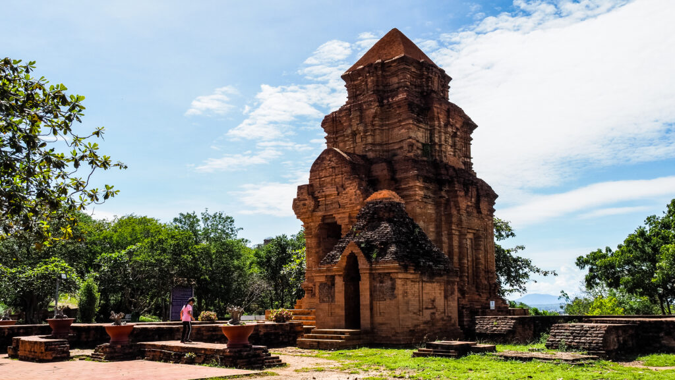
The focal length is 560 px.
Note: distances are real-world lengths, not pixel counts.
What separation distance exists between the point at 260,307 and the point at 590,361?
42521 millimetres

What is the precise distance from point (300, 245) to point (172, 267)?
40.8 ft

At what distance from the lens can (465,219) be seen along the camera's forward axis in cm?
2548

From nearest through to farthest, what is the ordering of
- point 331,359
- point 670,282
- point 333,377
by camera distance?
point 333,377
point 331,359
point 670,282

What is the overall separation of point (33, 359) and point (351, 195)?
1313cm

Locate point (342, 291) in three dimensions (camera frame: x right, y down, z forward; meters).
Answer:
(0.17, 3.43, 19.02)

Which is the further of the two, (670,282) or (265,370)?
(670,282)

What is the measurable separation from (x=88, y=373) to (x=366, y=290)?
883 centimetres

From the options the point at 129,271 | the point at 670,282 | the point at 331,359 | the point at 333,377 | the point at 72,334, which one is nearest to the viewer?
the point at 333,377

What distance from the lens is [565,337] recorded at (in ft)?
46.5

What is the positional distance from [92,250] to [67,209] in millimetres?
35028

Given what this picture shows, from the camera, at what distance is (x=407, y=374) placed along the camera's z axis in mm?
11820

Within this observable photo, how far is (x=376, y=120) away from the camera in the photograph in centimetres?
2595

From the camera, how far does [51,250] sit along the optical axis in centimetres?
3747

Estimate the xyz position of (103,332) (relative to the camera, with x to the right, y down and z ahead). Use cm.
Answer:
(-785, 479, 1886)

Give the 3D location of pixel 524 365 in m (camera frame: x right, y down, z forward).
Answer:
(4.07, 3.83, 12.26)

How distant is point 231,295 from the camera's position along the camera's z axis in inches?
1645

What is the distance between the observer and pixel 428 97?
86.4ft

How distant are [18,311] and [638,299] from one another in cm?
4145

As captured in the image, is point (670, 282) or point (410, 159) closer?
point (410, 159)

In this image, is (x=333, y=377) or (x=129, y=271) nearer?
(x=333, y=377)

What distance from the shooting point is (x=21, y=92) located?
8992mm

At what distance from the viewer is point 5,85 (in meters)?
8.73
